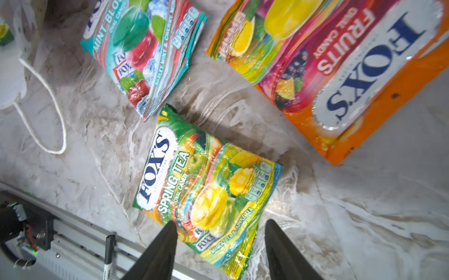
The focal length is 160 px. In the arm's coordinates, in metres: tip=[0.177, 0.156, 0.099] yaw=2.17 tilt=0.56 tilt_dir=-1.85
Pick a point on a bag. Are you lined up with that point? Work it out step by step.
Bag: at (206, 187)
Going straight down, the gripper lands at: (241, 195)
Error right in the picture ≈ -0.033 m
Error up in the picture ≈ 0.005 m
Picture right, in the arm's axes = (cos(yaw), sin(yaw)) = (cos(2.17), sin(2.17)) = (-0.564, 0.826)
Picture up, in the arm's axes = (-sin(yaw), cos(yaw)) = (-0.826, -0.564)
Move = error right × picture right + error up × picture up = -0.033 × (-0.564, 0.826) + 0.005 × (-0.826, -0.564) = (0.014, -0.030) m
Target = tip + move = (0.177, 0.156) + (0.014, -0.030) = (0.191, 0.126) m
Length of the move = √(0.014² + (-0.030)²) = 0.033 m
Lined up (within 0.02 m)? 0.033 ≥ 0.02, so no
